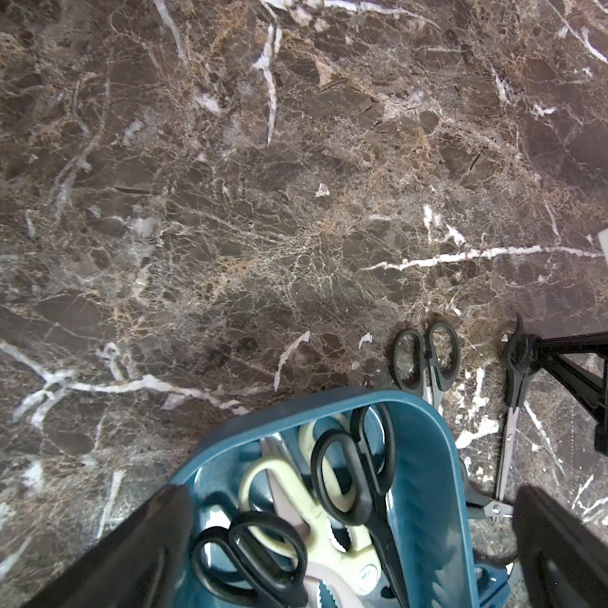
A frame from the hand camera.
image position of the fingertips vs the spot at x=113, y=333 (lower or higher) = lower
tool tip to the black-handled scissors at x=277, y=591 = 15 centimetres
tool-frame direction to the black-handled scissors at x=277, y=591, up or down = down
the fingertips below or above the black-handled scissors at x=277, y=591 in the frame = above
